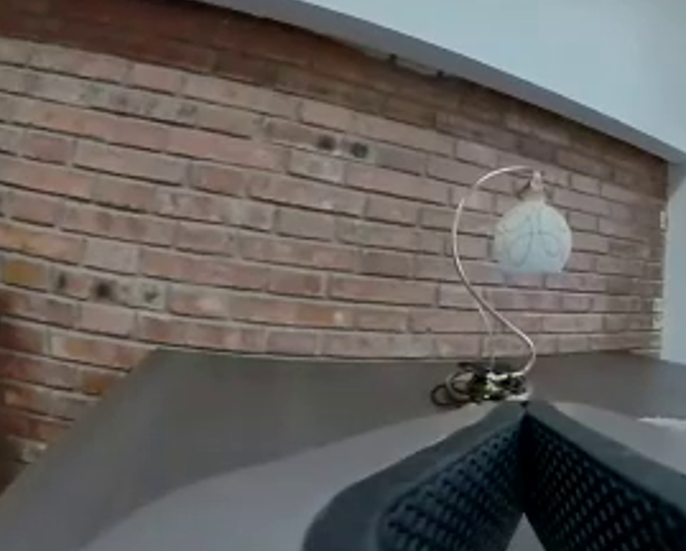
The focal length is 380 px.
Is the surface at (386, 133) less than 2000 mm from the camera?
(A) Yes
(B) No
A

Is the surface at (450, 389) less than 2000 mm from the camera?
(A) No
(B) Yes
B

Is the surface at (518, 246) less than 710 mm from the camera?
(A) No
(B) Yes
B

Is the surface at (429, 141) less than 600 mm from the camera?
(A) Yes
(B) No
B

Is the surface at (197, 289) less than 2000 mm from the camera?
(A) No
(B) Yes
B

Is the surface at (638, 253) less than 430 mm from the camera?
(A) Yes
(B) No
B

